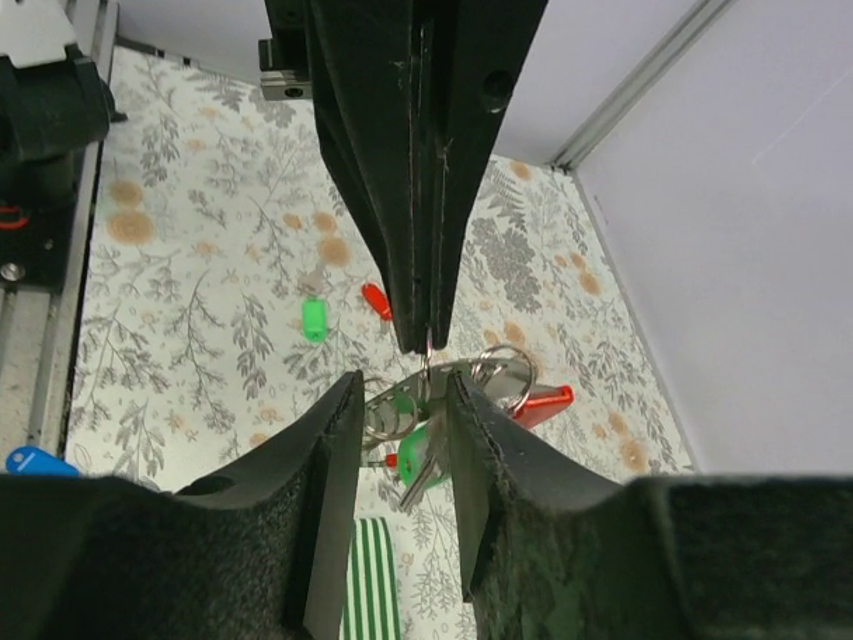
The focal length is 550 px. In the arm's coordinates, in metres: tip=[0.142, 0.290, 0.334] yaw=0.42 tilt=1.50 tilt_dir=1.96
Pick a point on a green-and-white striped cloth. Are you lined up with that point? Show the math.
Green-and-white striped cloth: pixel (371, 622)
Going straight down, the gripper lands at: (199, 576)
Error right in the picture ~ 0.133 m
Error up in the picture ~ -0.022 m
Picture right, in the arm's axes = (cos(yaw), sin(yaw)) = (cos(0.42), sin(0.42)) = (0.913, 0.408)
Picture up, in the arm's axes = (-sin(yaw), cos(yaw)) = (-0.408, 0.913)
Move = error right * picture right + error up * picture up = 0.133 * (0.913, 0.408) + (-0.022) * (-0.408, 0.913) = (0.130, 0.034) m
Target = tip + move = (0.142, 0.290) + (0.130, 0.034) = (0.272, 0.324) m
Length of the move = sqrt(0.130**2 + 0.034**2) = 0.134 m
Lined up (within 0.02 m)? 0.134 >= 0.02, so no
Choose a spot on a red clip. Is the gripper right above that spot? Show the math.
Red clip: pixel (371, 292)
Going straight down, the gripper lands at: (199, 576)
Error right in the picture ~ 0.115 m
Error up in the picture ~ 0.289 m
Picture right, in the arm's axes = (cos(yaw), sin(yaw)) = (cos(0.42), sin(0.42)) = (0.913, 0.408)
Picture up, in the arm's axes = (-sin(yaw), cos(yaw)) = (-0.408, 0.913)
Move = error right * picture right + error up * picture up = 0.115 * (0.913, 0.408) + 0.289 * (-0.408, 0.913) = (-0.013, 0.311) m
Target = tip + move = (0.142, 0.290) + (-0.013, 0.311) = (0.129, 0.601) m
Length of the move = sqrt((-0.013)**2 + 0.311**2) = 0.311 m
Lined up (within 0.02 m)? 0.311 >= 0.02, so no
